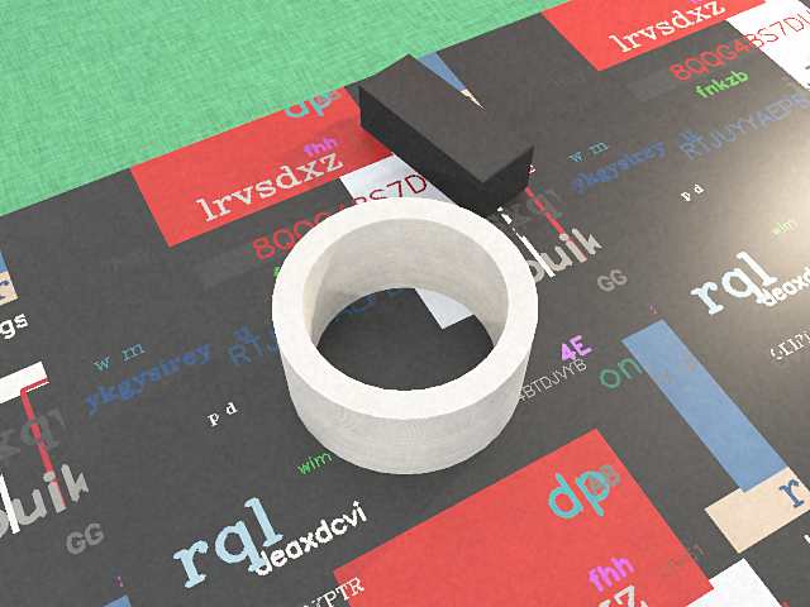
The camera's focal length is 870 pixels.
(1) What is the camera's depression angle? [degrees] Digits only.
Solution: 57
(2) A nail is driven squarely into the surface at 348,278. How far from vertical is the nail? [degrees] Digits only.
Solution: 90
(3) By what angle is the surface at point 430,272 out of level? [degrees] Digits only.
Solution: 90
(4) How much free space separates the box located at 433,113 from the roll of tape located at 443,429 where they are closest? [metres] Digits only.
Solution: 0.032
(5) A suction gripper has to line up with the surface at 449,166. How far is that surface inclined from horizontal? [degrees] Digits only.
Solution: 89
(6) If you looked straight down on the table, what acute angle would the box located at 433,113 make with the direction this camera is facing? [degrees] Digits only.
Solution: 42
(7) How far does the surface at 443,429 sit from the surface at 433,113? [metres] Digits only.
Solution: 0.162
